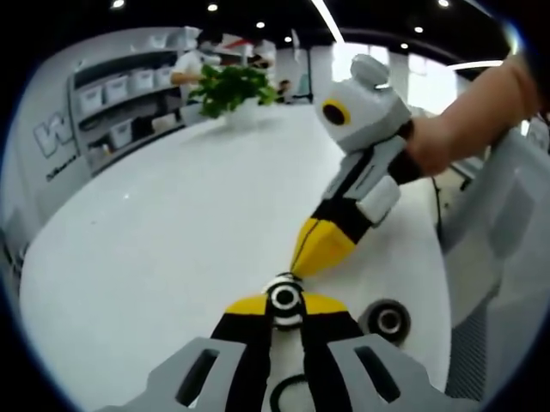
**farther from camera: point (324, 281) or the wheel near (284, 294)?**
point (324, 281)

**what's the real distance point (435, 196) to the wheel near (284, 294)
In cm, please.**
31.4

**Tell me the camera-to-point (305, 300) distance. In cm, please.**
9.7

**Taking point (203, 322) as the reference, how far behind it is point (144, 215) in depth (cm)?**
12.8

